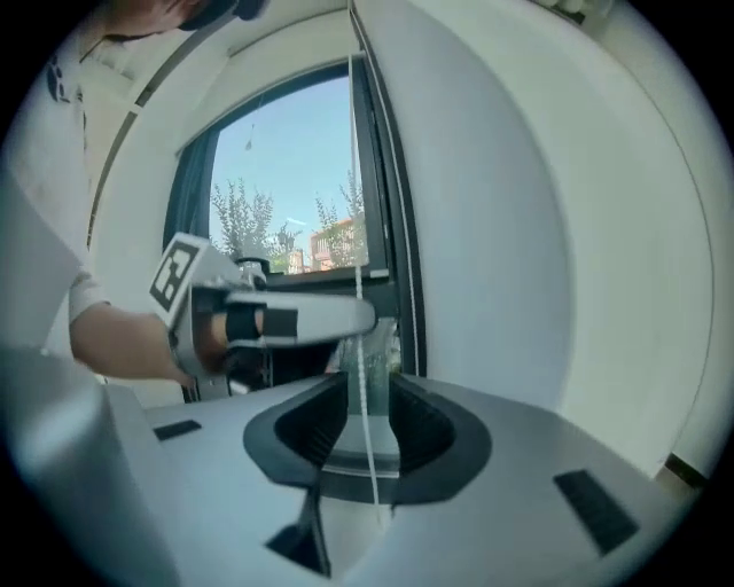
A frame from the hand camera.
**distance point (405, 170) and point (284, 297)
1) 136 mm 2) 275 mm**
2

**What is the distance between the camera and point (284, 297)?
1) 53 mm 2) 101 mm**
2

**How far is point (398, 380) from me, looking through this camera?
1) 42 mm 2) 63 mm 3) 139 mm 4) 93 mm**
4

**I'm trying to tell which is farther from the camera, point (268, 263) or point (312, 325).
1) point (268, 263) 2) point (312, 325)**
1

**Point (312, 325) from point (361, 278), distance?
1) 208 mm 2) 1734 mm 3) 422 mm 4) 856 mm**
1

